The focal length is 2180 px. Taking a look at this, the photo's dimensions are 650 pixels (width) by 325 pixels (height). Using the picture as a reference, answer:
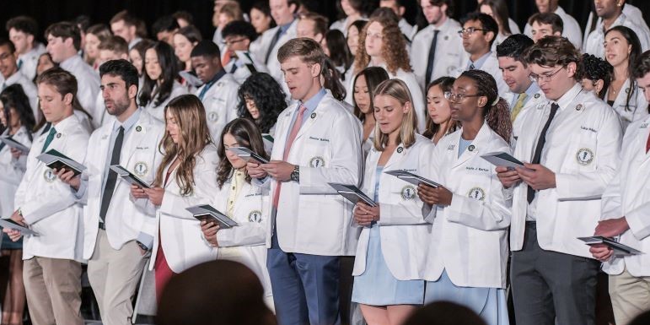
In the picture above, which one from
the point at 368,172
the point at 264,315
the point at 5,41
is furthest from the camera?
the point at 5,41

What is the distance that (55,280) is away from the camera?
41.4 feet

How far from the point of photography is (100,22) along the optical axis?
26.1 m

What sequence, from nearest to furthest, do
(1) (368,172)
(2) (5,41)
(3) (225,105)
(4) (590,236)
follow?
(4) (590,236) < (1) (368,172) < (3) (225,105) < (2) (5,41)

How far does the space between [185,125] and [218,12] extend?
8.40m

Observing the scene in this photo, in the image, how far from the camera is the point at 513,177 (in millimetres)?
10109

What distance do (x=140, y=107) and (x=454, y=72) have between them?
271 centimetres

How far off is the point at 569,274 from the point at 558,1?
356 inches

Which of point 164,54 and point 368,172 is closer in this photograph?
point 368,172

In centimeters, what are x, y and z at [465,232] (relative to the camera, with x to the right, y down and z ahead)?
(68, 34, 1048)

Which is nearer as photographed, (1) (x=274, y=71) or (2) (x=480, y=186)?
(2) (x=480, y=186)

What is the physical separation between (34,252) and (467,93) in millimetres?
3236

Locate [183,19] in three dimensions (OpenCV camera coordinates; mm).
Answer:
(-1360, -1368, 20939)

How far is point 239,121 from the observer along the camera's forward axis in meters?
11.9

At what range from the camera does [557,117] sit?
33.9ft

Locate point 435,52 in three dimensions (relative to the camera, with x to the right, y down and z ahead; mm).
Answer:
(841, -835, 16630)

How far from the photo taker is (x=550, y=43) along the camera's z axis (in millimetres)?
10414

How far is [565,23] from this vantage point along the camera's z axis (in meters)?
17.3

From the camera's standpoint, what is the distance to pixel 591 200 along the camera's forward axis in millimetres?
10081

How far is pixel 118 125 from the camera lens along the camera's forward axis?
1275cm

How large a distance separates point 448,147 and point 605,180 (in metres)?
1.11

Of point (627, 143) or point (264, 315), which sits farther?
point (627, 143)

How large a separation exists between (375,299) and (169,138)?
2.02 metres
